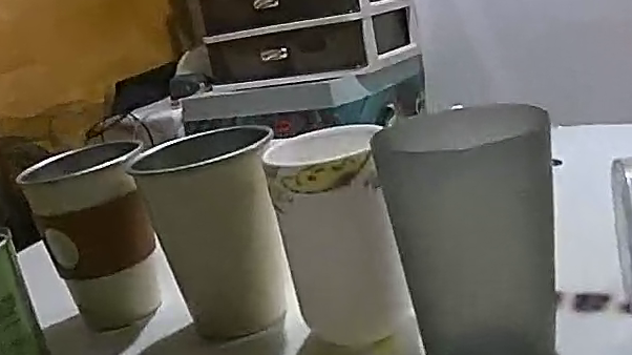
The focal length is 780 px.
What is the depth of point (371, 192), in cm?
36.0
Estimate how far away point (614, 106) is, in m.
1.282
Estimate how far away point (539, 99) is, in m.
1.348
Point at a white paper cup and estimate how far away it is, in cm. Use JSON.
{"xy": [327, 195], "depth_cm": 35.5}
